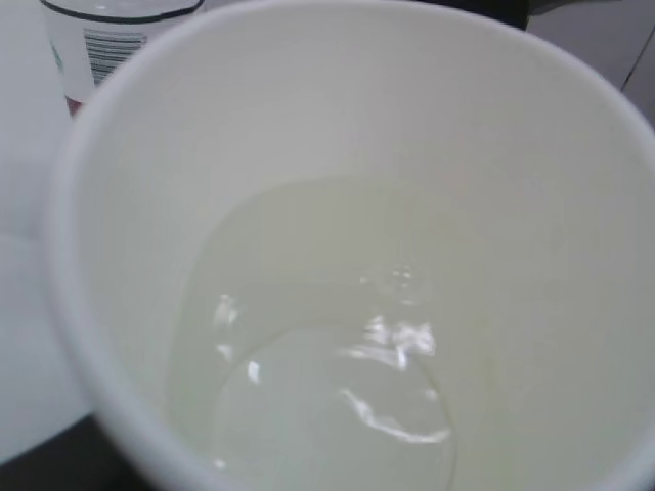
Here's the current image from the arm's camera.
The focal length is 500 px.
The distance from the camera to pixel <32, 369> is 208 millimetres.
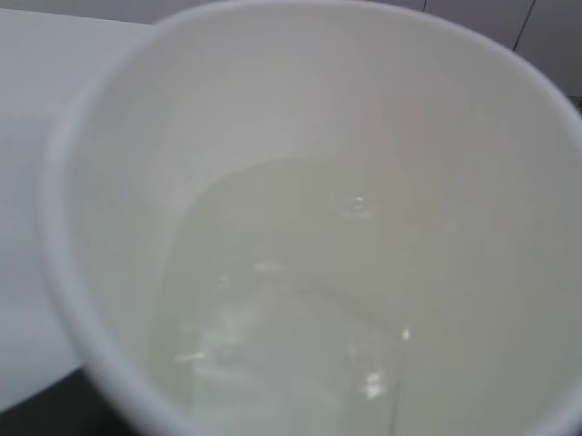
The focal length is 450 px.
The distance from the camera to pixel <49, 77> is 373 millimetres.
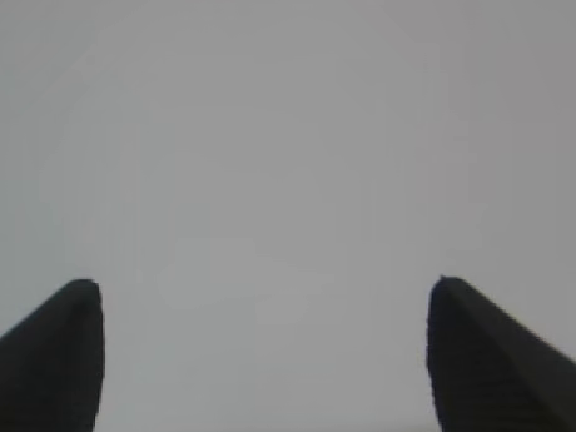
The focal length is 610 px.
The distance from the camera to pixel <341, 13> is 457 millimetres.
